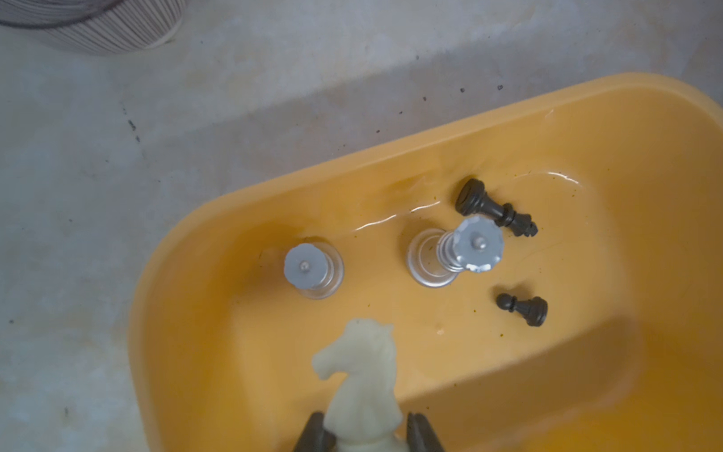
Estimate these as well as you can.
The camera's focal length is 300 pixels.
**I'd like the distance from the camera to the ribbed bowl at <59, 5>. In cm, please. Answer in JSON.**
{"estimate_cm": 15.6}

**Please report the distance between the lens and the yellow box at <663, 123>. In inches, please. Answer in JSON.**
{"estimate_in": 5.0}

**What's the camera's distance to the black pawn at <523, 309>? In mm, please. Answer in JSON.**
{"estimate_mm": 161}

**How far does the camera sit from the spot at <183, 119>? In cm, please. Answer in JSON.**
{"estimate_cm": 17.3}

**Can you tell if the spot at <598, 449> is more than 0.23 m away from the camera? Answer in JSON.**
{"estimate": false}

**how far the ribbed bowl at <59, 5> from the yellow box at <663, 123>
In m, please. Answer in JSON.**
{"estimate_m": 0.281}

